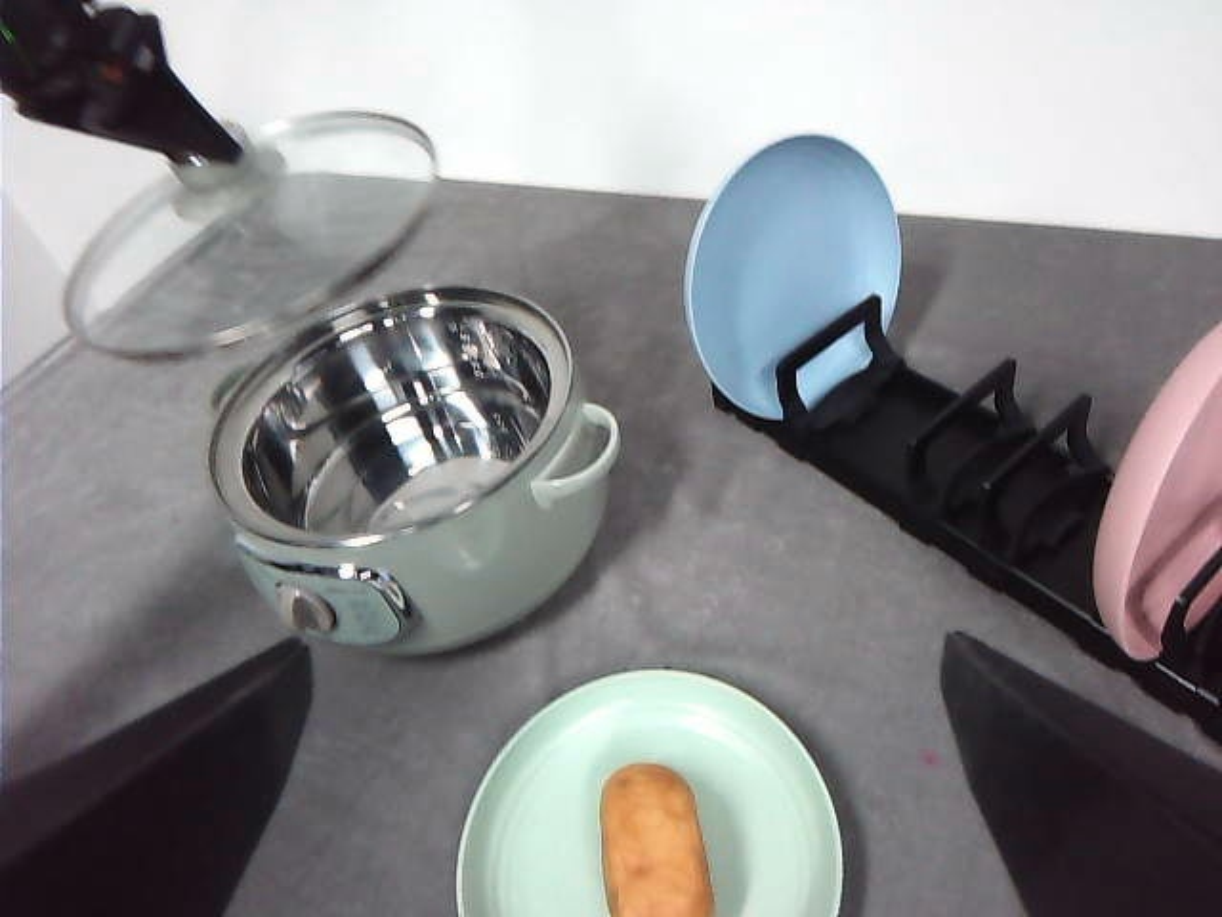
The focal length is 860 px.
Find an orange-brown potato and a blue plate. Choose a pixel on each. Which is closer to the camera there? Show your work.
Orange-brown potato: pixel (655, 868), depth ≈ 41.1 cm
Blue plate: pixel (795, 239), depth ≈ 63.8 cm
Depths: 41.1 < 63.8
Closer to the camera: orange-brown potato
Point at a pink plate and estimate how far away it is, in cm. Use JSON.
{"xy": [1131, 564], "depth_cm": 40.5}
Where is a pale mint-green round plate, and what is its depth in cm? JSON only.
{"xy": [531, 845], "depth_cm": 47.6}
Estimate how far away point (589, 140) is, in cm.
93.0
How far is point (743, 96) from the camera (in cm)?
82.6
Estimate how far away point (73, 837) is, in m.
0.076
